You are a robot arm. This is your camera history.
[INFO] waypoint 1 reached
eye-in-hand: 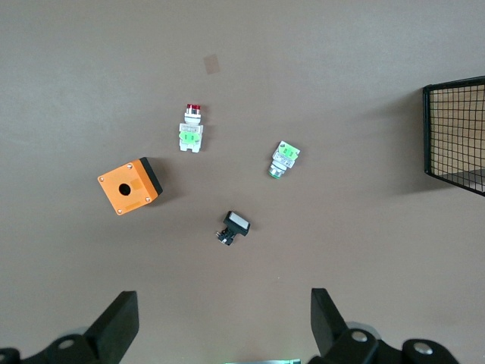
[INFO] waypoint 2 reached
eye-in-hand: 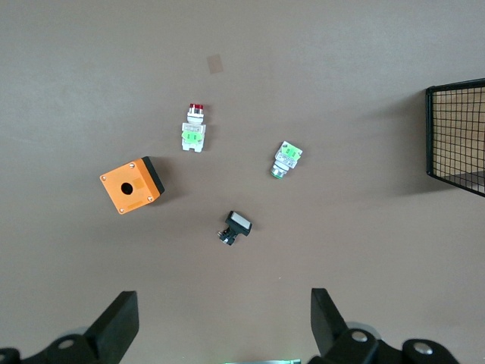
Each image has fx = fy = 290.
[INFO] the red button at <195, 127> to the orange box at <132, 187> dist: 148mm
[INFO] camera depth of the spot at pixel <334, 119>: 523mm
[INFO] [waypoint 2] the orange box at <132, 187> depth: 505mm
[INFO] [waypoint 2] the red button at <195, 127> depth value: 515mm
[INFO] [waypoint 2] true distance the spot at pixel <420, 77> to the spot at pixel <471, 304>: 474mm
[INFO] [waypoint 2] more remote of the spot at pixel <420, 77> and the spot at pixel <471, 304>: The spot at pixel <471, 304>
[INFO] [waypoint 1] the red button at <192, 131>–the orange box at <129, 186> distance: 145mm
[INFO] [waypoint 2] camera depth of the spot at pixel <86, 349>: 100mm
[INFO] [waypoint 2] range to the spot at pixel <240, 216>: 567mm
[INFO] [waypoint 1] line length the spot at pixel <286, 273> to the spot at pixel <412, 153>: 333mm
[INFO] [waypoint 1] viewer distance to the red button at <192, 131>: 516mm
